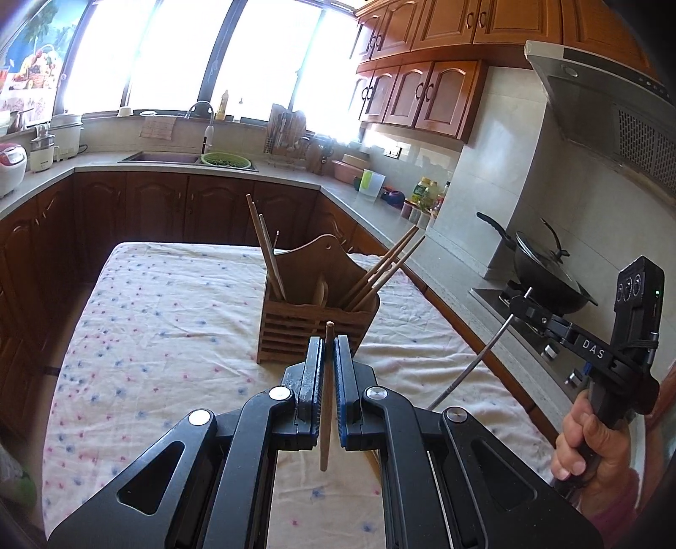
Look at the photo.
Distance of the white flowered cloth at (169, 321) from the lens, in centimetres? 36.0
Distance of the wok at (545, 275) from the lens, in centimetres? 50.8
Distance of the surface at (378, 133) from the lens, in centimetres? 183.6
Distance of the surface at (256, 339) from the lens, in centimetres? 39.6
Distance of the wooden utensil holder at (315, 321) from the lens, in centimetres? 33.0
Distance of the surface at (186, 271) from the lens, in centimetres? 48.4
